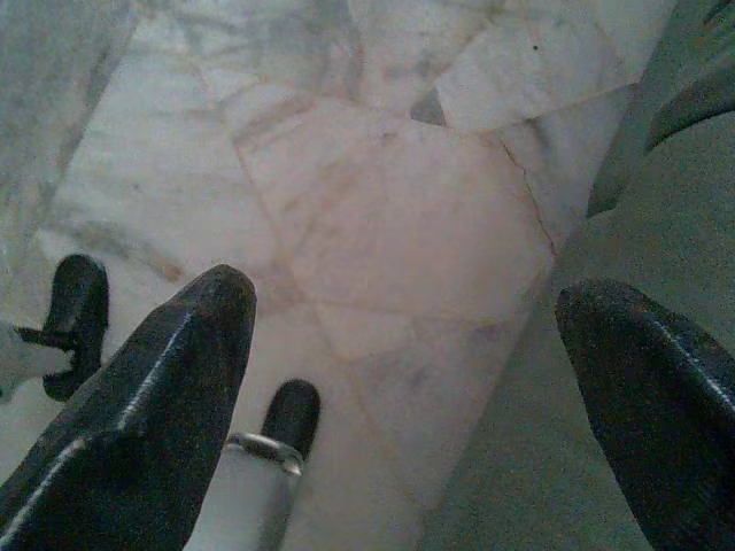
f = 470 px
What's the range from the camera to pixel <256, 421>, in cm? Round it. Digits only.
65
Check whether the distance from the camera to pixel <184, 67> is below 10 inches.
No.
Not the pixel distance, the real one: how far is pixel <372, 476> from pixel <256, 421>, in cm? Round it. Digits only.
18
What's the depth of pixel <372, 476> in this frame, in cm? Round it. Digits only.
65
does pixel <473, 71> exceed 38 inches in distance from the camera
No.
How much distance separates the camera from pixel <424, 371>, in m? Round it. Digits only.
0.66
